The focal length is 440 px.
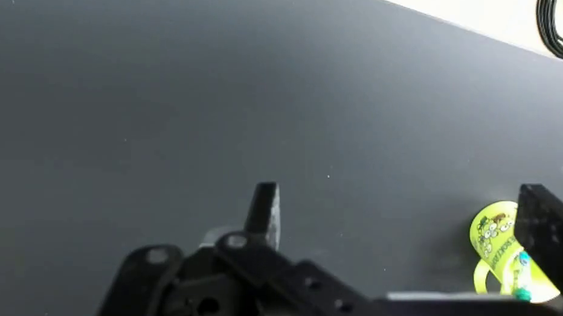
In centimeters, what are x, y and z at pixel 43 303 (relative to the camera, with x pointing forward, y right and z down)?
(59.9, -30.2, 18.6)

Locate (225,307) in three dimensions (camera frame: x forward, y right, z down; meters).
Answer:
(0.118, -0.015, 0.039)

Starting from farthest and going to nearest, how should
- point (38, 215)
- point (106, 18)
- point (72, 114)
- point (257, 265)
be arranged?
point (38, 215), point (72, 114), point (106, 18), point (257, 265)

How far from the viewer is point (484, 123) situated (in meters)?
0.52

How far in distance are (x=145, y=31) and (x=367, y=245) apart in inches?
14.60

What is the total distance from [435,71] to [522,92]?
113mm

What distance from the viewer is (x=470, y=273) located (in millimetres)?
595

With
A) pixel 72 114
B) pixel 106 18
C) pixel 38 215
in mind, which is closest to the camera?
pixel 106 18

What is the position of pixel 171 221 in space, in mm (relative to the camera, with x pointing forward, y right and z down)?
(560, -133, 78)

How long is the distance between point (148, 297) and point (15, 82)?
49.3cm

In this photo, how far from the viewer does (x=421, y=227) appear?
568mm

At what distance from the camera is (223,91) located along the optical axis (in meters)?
0.50

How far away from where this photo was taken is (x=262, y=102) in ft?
1.67

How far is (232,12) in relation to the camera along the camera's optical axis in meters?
0.47

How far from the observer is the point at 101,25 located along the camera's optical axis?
0.48m

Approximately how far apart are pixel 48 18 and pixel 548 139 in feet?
1.93

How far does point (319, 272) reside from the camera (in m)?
0.10

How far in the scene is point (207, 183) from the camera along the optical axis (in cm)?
54.2

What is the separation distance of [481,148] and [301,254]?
26.5 cm

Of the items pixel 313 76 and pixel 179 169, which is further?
pixel 179 169

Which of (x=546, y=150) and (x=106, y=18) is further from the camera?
(x=546, y=150)

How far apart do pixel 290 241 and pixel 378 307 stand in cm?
49.4

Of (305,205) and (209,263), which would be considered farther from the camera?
(305,205)
